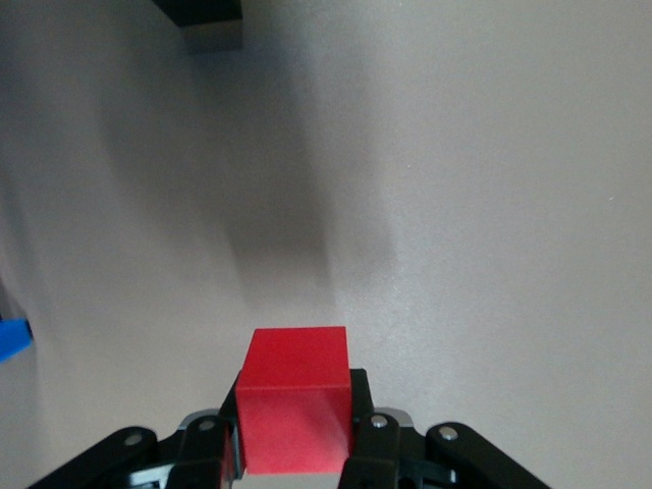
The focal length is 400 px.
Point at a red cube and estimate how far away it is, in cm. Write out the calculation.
Location: (292, 389)
Endpoints: (238, 402), (351, 398)
Size in the image = √((351 − 238)² + (402 − 398)²) = 113 px
Actual size ≈ 3.4 cm
Distance = focal length × actual size ÷ size in the image = 400 × 3.4 ÷ 113 = 12.0 cm
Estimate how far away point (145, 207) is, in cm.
21.9
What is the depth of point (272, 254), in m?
0.223
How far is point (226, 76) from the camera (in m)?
0.207
